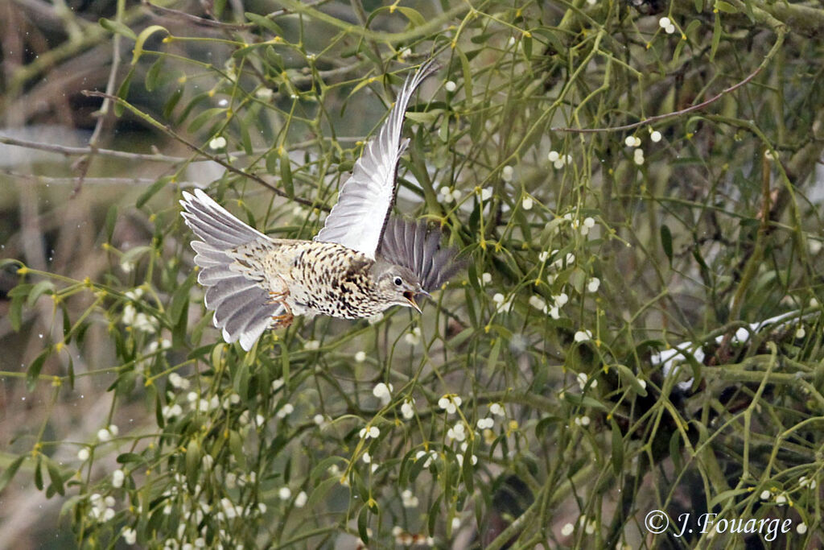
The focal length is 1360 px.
what is distance between the flying bird located at (327, 262) and the green leaf located at (617, 448)
Options: 7.3in | 14.8in
14.8in
Which has more distance from the camera: the flying bird located at (327, 262) or the green leaf located at (617, 448)?
Options: the flying bird | the green leaf
the green leaf
Along the viewing direction, how far away is the spot at pixel (237, 313)?
Options: 91.7in | 42.3in | 198.5in | 429.9in
42.3in
